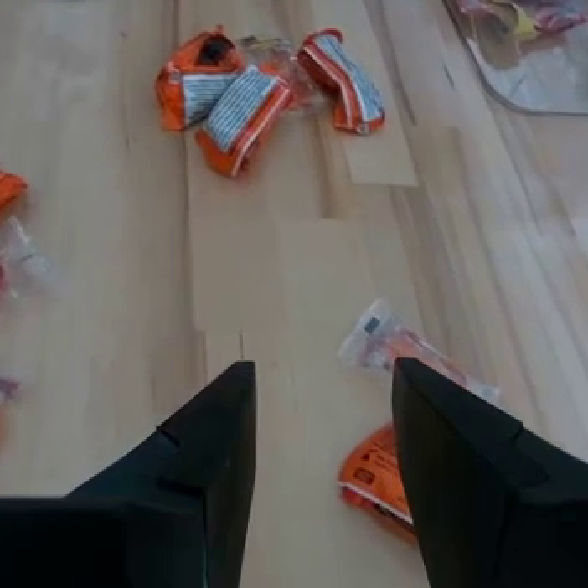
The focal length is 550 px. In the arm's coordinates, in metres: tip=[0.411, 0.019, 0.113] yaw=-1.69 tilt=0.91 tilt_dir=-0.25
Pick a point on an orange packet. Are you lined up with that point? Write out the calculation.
Orange packet: at (379, 478)
Going straight down, the gripper lands at: (233, 494)
Gap right in the picture: about 0.057 m
Gap up in the picture: about 0.006 m
Picture right, in the arm's axes = (cos(yaw), sin(yaw)) = (cos(-1.69), sin(-1.69)) = (-0.119, -0.993)
Picture up, in the arm's axes = (-sin(yaw), cos(yaw)) = (0.993, -0.119)
Move = gap right * picture right + gap up * picture up = 0.057 * (-0.119, -0.993) + 0.006 * (0.993, -0.119) = (-0.001, -0.057) m
New position = tip + move = (0.411, 0.019) + (-0.001, -0.057) = (0.410, -0.038) m
Distance to move = sqrt((-0.001)^2 + (-0.057)^2) = 0.057 m
Lined up (within 0.02 m)? 0.057 >= 0.02, so no
